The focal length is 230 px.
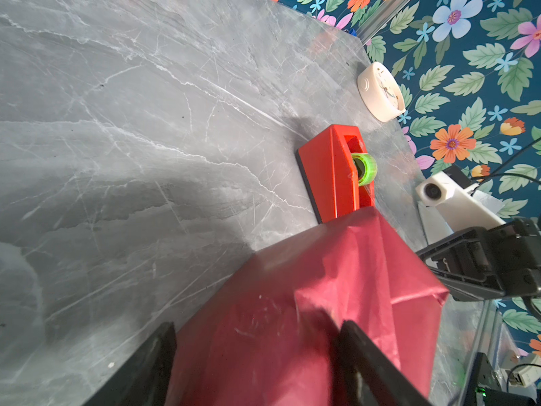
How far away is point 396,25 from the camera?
2.082 ft

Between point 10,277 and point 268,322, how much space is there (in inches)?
6.30

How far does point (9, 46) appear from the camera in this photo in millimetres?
161

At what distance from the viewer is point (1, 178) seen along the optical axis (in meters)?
0.137

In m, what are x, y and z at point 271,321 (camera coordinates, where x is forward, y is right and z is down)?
(0.090, 0.000, 0.044)

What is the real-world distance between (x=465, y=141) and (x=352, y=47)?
35.9cm

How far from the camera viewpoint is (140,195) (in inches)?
7.29

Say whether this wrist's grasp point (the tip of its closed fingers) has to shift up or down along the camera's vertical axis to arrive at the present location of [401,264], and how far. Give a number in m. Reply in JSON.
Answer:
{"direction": "up", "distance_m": 0.020}

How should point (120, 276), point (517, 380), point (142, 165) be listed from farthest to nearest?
point (517, 380) → point (142, 165) → point (120, 276)

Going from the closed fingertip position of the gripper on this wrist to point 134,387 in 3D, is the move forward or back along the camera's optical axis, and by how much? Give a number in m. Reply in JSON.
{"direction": "back", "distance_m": 0.034}

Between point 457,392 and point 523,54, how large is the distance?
0.622 m

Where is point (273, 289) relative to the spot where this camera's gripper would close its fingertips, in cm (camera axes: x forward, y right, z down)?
(0.9, 0.7, -1.5)

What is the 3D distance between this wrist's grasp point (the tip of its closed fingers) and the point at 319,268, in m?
0.038

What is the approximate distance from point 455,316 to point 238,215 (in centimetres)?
50.9

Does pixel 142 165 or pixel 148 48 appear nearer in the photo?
pixel 142 165

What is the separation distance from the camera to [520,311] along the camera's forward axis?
1.937 feet

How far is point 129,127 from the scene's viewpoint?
196 millimetres

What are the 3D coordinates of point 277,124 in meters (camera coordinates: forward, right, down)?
(0.319, 0.008, -0.103)

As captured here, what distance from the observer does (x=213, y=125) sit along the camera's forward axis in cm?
25.2

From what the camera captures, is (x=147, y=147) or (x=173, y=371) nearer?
(x=173, y=371)

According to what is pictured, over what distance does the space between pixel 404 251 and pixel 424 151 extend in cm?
64.6

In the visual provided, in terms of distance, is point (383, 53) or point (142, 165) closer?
point (142, 165)

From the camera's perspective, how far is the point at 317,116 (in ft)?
1.273

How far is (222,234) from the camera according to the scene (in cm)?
21.9

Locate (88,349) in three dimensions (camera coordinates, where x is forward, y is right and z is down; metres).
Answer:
(0.139, -0.117, 0.088)

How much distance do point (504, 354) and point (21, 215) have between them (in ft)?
2.806

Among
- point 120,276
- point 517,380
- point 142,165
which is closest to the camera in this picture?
point 120,276
